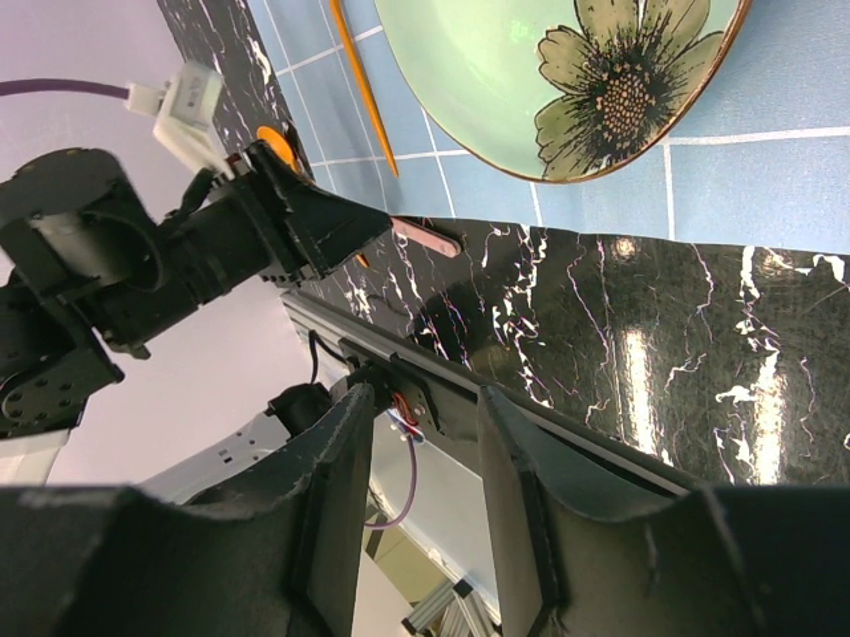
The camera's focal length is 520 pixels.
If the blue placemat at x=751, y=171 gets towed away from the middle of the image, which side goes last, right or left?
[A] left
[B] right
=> A
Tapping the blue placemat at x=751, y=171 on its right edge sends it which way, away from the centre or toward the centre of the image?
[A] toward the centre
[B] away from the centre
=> A
